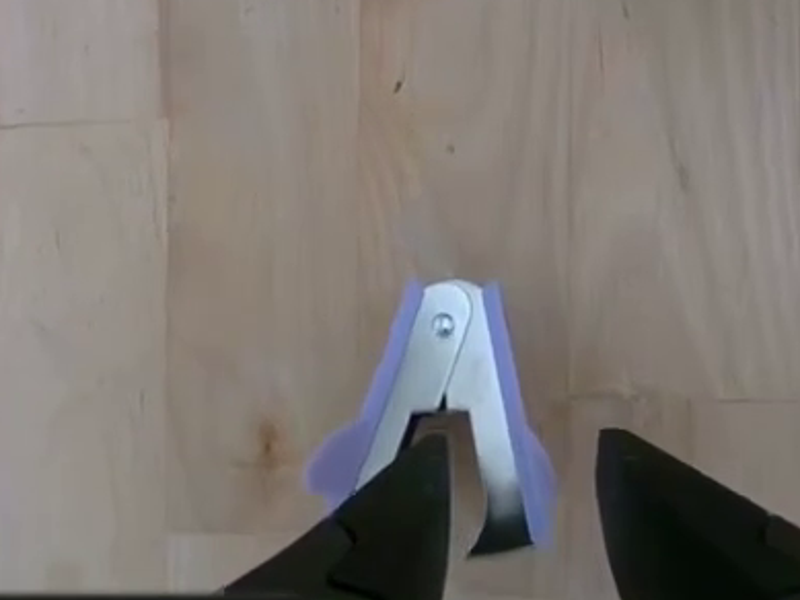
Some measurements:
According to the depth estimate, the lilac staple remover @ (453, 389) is 0.14 m from the camera.
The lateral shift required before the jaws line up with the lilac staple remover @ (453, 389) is 0.01 m to the left.
